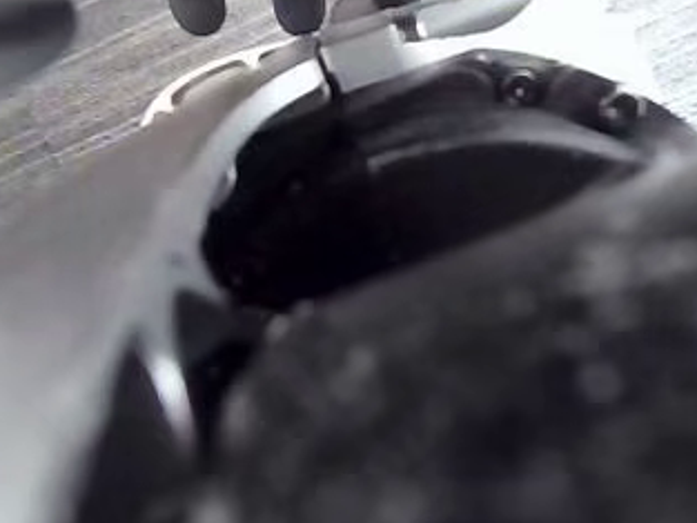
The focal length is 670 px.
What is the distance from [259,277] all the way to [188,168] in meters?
0.048

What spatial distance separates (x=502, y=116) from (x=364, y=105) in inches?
1.14

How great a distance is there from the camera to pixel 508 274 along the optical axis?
0.269ft

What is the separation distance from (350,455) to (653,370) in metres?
0.030

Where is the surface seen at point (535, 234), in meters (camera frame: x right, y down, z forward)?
(0.023, -0.004, 0.086)

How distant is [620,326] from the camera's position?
73 mm

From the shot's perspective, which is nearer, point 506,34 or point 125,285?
point 125,285

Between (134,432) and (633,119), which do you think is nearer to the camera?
(134,432)

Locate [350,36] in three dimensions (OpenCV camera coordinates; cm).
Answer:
(0.1, -5.5, 16.0)

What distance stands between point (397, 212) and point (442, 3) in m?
0.094

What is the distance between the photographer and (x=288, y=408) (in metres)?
0.063

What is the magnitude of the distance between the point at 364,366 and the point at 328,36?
0.375 feet

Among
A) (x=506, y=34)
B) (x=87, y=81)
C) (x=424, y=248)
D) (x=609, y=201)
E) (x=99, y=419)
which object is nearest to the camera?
(x=99, y=419)

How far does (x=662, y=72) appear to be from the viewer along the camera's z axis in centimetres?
65.3

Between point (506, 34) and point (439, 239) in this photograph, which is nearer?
point (439, 239)

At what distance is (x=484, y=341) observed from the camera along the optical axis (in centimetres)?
7.7

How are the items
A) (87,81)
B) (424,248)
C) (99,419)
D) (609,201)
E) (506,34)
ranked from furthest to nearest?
(87,81) → (506,34) → (424,248) → (609,201) → (99,419)

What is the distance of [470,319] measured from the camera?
77mm

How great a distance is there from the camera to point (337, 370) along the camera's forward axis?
62 mm

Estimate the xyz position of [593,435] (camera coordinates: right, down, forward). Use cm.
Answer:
(2.2, 1.5, 6.4)

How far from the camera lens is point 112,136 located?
64.5 centimetres

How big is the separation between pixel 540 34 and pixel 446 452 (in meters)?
0.166

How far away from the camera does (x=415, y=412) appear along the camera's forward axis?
0.067m
